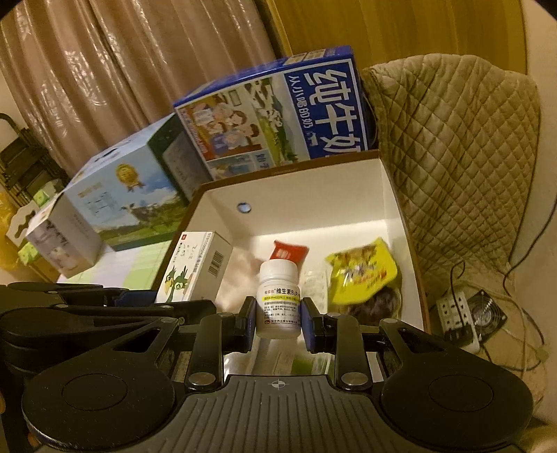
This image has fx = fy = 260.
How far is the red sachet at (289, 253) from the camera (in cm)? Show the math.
Real span ≈ 4.5 cm
Edge pixels: (274, 246), (304, 260)
Span in the image = √((304 − 274)² + (260 − 246)²) = 33 px
Distance from the camera = focal length × real span ÷ span in the image = 260 × 4.5 ÷ 33 = 35.5 cm
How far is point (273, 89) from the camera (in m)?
0.303
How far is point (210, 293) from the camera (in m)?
0.186
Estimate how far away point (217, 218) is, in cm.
38.2
